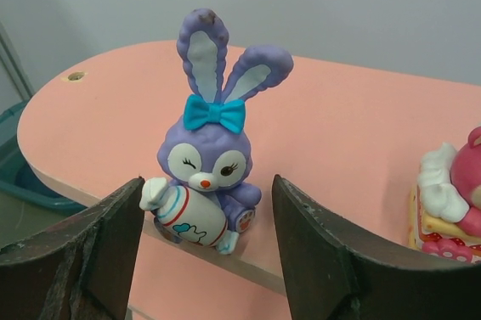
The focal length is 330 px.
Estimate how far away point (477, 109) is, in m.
0.20
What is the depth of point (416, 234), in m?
0.13
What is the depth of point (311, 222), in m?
0.09
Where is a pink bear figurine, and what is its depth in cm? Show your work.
Pixel: (469, 171)
Edges: (469, 134), (469, 234)
Size in the image = 234 - 134 = 100 px
True size ≈ 3.4 cm
Depth = focal length · true size / size in the image = 330 · 3.4 / 100 = 11.2 cm
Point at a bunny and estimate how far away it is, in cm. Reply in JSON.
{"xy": [205, 151], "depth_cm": 12.0}
